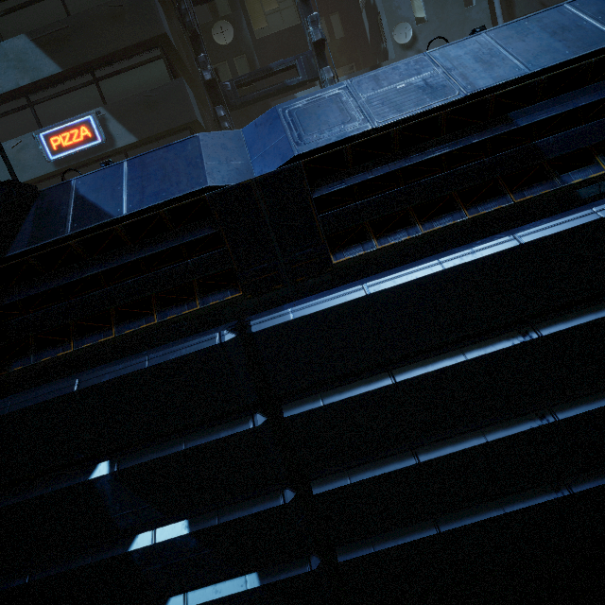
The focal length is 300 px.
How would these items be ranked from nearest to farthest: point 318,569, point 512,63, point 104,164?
point 512,63
point 318,569
point 104,164

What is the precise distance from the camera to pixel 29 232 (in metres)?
3.36

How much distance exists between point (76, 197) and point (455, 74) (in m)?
4.41

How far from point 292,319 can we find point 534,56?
369cm

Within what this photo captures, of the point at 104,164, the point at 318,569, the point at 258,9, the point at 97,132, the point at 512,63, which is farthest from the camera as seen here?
the point at 258,9

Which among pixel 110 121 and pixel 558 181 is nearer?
pixel 558 181

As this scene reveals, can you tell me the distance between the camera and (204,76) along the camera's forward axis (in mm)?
11828

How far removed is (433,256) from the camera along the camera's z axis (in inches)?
124

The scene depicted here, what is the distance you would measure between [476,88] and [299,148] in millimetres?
1896

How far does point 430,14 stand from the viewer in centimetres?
1352

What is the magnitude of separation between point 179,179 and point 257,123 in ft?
3.99

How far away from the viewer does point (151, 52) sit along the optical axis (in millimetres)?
11242

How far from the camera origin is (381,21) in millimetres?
14266

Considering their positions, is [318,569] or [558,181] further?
[318,569]

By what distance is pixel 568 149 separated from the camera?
310cm

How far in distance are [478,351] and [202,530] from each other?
11.4 ft

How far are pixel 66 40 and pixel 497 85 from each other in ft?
48.7

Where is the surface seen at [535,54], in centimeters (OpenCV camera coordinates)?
(241, -257, 313)

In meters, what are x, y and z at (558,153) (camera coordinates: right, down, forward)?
(2.62, -1.53, 3.10)

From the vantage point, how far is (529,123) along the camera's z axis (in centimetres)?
304

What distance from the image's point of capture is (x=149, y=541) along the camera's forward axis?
131 inches

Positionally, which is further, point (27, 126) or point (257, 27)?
point (257, 27)

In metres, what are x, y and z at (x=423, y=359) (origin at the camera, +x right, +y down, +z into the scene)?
(1.24, 0.59, 3.11)
